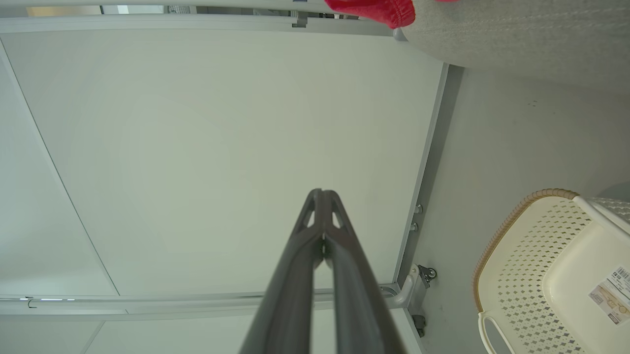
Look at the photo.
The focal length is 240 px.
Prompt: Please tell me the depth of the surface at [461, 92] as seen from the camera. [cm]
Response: Somewhere near 70.3 centimetres.

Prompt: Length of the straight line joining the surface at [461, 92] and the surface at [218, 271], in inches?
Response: Around 41.4 inches.

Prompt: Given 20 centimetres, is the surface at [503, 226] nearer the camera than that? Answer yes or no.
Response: No.

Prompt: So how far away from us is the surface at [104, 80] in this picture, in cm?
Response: It's 62.0 centimetres away.

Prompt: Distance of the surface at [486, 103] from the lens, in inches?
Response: That's 23.9 inches.

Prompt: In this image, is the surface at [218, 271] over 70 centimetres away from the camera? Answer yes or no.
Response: Yes.

